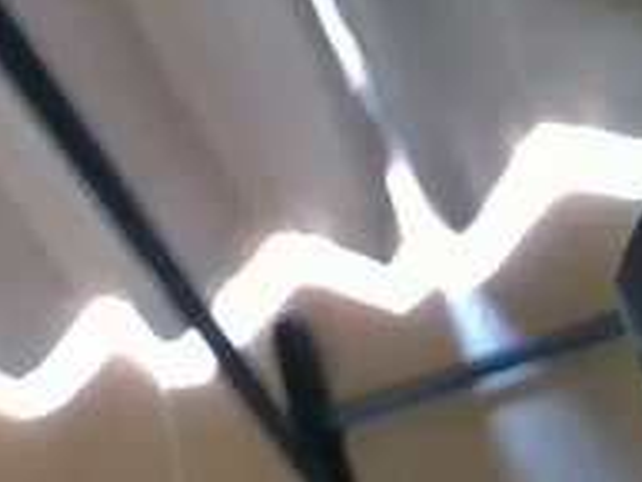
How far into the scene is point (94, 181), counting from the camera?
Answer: The depth is 573 mm.
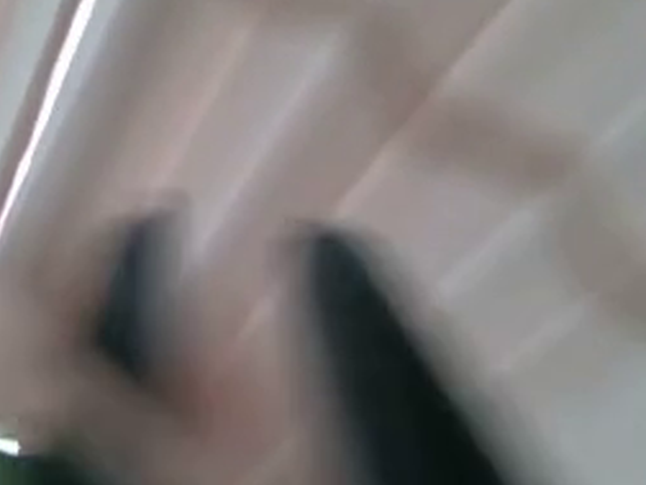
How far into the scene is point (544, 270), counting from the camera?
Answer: The depth is 699 mm.
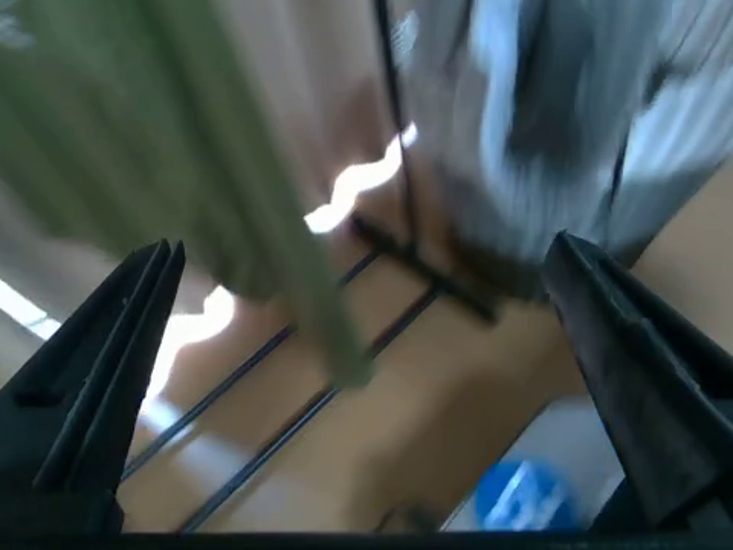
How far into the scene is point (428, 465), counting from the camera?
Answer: The depth is 832 mm.
